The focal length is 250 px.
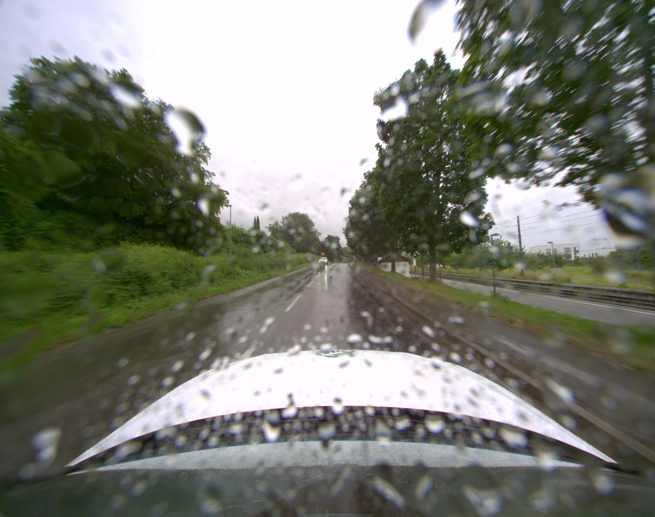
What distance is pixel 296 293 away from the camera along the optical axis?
10701 millimetres

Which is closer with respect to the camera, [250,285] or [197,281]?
[197,281]

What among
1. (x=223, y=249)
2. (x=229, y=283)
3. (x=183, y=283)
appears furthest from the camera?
(x=223, y=249)

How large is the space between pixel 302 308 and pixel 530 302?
15.0m

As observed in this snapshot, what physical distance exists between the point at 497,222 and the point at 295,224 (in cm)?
6132

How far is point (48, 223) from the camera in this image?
12709 millimetres

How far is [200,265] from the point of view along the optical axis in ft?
46.3

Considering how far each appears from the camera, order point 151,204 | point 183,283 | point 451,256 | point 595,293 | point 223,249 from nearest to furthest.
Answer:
1. point 183,283
2. point 151,204
3. point 595,293
4. point 223,249
5. point 451,256

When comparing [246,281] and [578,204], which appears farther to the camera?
[246,281]

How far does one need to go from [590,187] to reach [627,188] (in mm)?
484

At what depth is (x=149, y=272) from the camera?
796cm

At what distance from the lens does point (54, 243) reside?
12.6m

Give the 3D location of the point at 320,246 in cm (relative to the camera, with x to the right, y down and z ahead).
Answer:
(-381, -334, 7889)

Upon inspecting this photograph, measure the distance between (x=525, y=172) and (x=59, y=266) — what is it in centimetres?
1083

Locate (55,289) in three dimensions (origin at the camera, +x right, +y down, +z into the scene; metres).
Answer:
(-6.02, 0.70, 5.34)

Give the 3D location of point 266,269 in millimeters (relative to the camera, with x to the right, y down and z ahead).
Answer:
(-5865, 1114, 21791)

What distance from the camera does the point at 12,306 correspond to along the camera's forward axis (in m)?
4.58

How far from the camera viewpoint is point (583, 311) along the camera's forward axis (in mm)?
11749

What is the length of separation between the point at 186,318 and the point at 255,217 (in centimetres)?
5158

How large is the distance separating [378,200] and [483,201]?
542 cm

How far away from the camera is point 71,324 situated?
493 cm

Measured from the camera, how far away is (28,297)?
15.8 feet

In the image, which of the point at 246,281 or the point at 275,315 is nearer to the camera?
the point at 275,315
